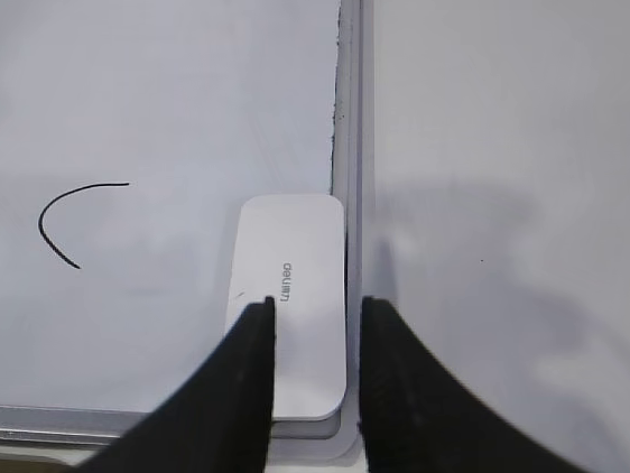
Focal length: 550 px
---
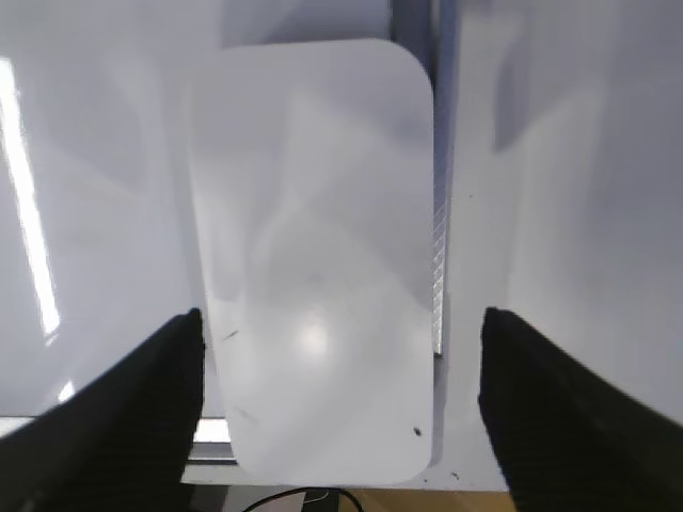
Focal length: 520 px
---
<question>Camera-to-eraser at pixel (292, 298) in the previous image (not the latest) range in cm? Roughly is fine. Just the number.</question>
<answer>29</answer>
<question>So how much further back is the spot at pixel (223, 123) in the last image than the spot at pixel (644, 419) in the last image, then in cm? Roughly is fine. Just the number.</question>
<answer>5</answer>
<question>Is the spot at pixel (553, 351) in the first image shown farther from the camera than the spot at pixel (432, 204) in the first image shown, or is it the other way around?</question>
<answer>spot at pixel (432, 204) in the first image shown</answer>
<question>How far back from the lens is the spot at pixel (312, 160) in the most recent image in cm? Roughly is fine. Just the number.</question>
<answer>13</answer>
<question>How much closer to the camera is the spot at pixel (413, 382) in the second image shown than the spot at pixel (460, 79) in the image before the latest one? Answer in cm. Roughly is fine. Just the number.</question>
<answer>29</answer>
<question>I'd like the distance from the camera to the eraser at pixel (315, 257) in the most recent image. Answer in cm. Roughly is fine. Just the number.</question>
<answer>13</answer>
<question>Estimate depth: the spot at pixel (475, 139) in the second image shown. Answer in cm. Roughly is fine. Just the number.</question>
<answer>16</answer>
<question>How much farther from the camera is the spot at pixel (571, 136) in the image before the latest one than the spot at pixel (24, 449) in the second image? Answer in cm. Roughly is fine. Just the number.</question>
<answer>33</answer>
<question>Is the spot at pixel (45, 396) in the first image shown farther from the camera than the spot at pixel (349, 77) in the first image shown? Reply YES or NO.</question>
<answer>NO.</answer>
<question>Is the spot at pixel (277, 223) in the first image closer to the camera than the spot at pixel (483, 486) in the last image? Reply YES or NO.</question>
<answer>NO.</answer>
